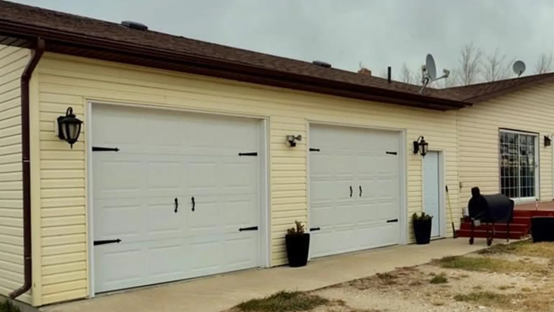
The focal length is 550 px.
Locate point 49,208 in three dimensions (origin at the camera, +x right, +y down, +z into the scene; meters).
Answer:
(-2.41, 0.61, 6.73)

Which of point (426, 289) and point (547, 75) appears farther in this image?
point (547, 75)

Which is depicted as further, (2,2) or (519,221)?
(519,221)

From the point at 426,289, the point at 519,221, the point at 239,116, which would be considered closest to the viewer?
the point at 426,289

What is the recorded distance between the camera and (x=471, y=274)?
290 inches

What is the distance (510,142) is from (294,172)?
732cm

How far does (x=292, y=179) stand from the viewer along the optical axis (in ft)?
28.9

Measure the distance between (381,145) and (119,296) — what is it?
5.45 meters

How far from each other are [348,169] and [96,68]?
14.3 feet

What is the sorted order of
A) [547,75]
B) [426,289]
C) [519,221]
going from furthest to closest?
[547,75]
[519,221]
[426,289]

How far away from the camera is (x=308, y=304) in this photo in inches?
240

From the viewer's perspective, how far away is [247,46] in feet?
80.5

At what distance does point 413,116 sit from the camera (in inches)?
424

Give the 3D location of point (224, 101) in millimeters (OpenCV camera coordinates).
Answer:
(-640, -750, 8146)

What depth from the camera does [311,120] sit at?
9.11 meters

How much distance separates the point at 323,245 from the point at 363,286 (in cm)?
236

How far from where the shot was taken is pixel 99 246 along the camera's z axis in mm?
7078

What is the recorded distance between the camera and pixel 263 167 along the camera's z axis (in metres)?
8.52

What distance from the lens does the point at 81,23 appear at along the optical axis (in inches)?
366

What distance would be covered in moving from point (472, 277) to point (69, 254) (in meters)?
5.02

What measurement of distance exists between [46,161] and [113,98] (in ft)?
3.50

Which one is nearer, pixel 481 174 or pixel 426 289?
pixel 426 289

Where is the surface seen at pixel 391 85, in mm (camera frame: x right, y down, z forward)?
(2619, -1552, 12047)
